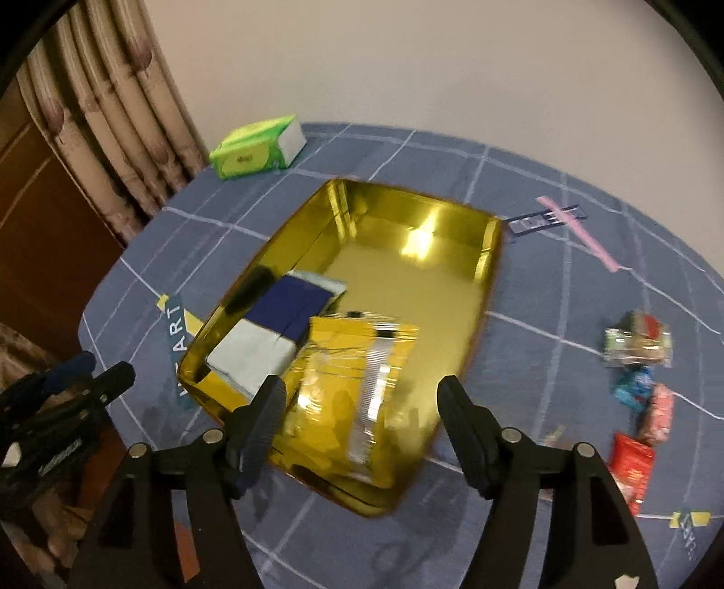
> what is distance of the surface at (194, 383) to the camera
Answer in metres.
Somewhere near 0.183 metres.
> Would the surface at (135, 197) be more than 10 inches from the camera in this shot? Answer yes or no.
Yes
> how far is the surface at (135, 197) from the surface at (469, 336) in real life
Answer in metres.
approx 0.936 metres
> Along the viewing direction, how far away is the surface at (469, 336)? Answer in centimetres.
20.5 centimetres or so.
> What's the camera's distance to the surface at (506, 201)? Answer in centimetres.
Depth: 28.0 centimetres.
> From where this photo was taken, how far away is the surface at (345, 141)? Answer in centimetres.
Close to 39.9 centimetres.
